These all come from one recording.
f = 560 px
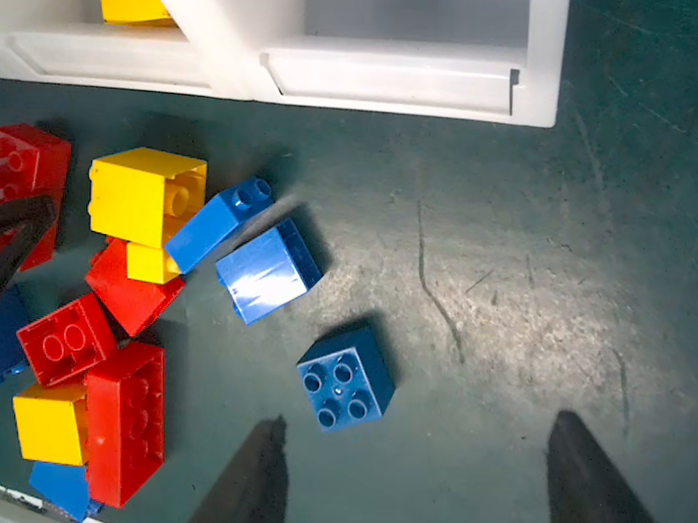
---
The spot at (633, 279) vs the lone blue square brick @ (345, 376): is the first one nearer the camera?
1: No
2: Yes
2
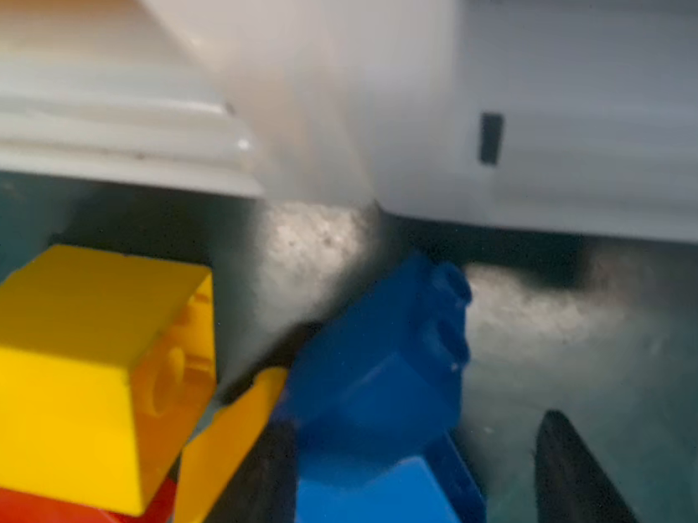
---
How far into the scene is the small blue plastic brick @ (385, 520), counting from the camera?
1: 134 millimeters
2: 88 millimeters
1
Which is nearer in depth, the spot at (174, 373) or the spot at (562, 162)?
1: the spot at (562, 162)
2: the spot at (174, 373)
1
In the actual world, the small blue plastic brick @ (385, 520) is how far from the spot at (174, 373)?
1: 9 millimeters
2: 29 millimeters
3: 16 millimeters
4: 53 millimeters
4
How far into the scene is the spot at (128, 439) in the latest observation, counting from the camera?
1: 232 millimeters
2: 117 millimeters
2
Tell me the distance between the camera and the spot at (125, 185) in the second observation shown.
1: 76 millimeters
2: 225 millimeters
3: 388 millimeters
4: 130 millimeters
4
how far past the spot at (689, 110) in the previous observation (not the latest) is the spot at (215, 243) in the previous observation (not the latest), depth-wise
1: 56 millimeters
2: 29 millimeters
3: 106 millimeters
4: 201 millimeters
1
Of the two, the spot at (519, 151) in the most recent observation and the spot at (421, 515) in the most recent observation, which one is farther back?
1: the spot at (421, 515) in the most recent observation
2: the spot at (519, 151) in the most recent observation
1
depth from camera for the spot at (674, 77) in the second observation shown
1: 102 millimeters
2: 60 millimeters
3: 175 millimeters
2
